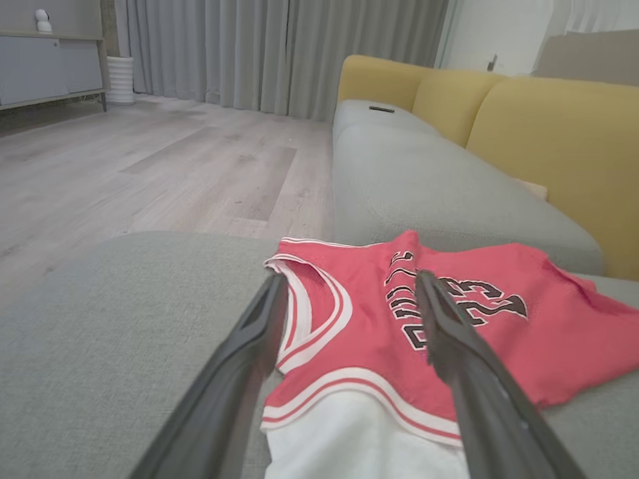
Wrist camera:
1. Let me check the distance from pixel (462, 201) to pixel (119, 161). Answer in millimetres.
1654 millimetres
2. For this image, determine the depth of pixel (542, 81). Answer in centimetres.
114.6 centimetres
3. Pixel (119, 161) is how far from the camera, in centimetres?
168.3 centimetres
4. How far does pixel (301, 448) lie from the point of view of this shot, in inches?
6.7 inches
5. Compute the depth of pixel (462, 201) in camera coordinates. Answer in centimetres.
69.8 centimetres
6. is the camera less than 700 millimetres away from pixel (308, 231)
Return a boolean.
false
